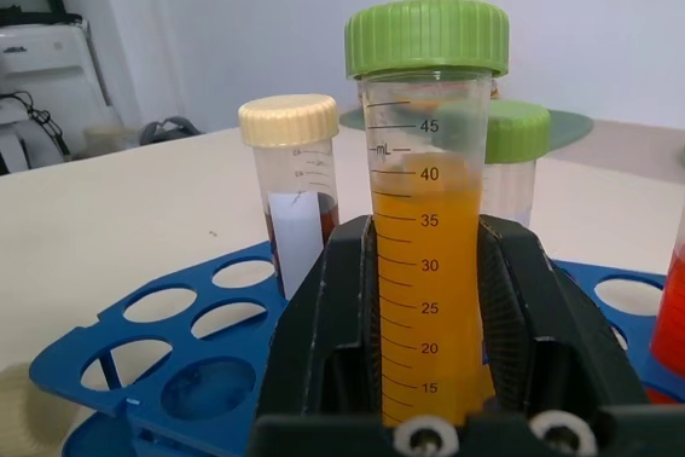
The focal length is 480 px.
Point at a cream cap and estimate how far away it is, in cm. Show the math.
Pixel: (285, 120)
Edge pixels: (240, 124), (338, 116)
Span in the image = sqrt((338 - 240)**2 + (124 - 116)**2) = 98 px
True span ~ 3.3 cm
Depth = focal length * true span / span in the image = 480 * 3.3 / 98 = 16.2 cm
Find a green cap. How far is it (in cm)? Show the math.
Pixel: (425, 33)
Edge pixels: (346, 38), (508, 37)
Span in the image = sqrt((508 - 346)**2 + (38 - 37)**2) = 162 px
True span ~ 3.0 cm
Depth = focal length * true span / span in the image = 480 * 3.0 / 162 = 8.9 cm
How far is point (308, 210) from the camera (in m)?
0.169
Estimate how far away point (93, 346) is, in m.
0.161
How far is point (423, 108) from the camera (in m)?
0.089
